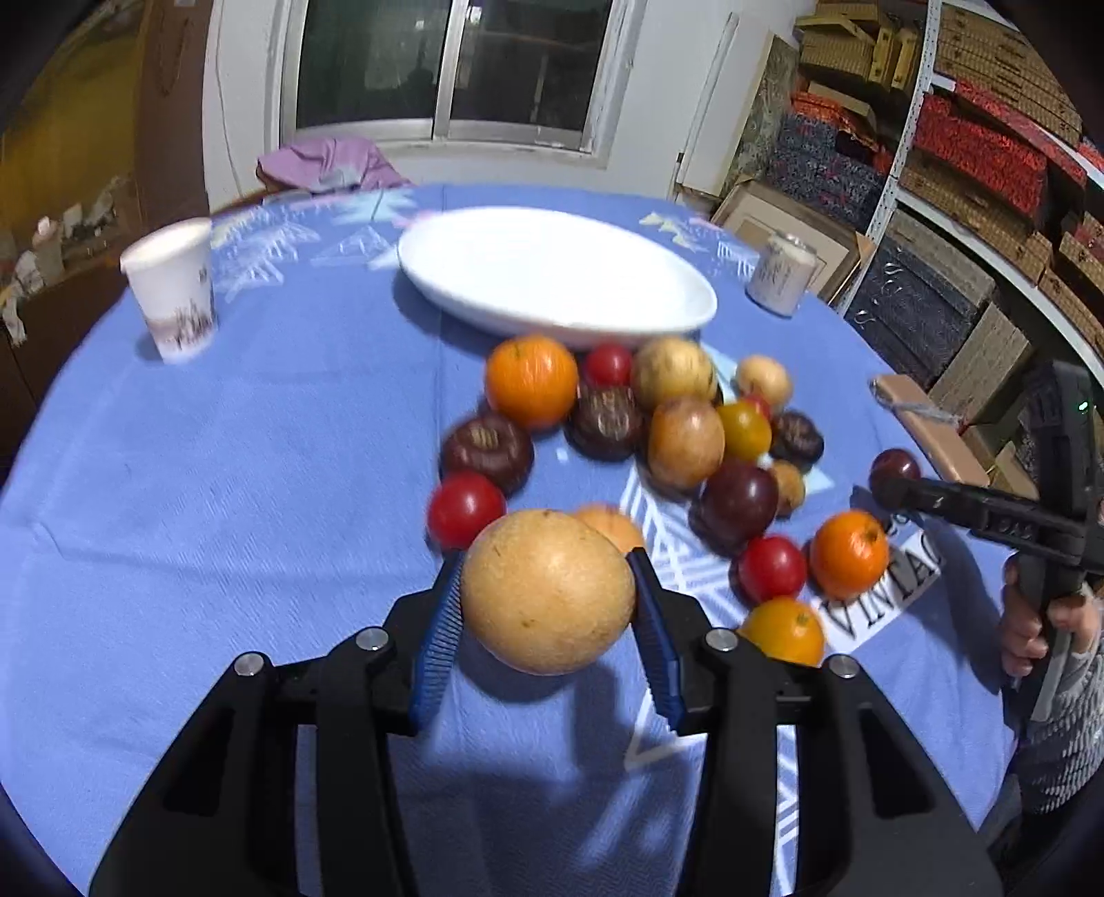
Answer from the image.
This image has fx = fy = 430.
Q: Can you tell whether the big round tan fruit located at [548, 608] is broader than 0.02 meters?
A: Yes
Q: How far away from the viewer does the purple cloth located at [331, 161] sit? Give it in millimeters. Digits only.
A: 784
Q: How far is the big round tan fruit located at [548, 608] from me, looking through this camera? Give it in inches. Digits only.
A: 3.5
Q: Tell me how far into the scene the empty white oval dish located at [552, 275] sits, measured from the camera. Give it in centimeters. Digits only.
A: 34.4
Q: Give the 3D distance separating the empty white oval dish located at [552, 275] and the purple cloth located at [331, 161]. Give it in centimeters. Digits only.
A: 91.8
